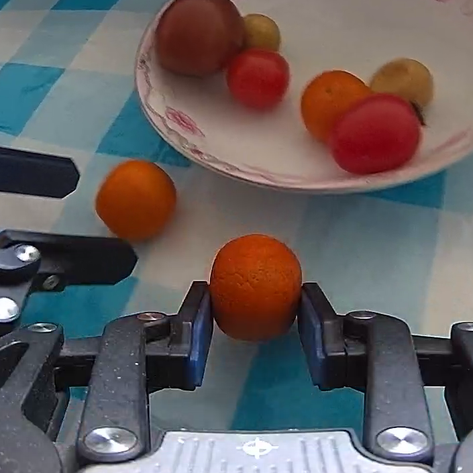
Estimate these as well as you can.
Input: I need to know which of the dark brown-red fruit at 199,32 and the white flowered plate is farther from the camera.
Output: white flowered plate
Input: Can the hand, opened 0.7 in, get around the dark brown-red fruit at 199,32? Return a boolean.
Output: false
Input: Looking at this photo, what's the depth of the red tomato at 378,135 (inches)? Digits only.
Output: 6.5
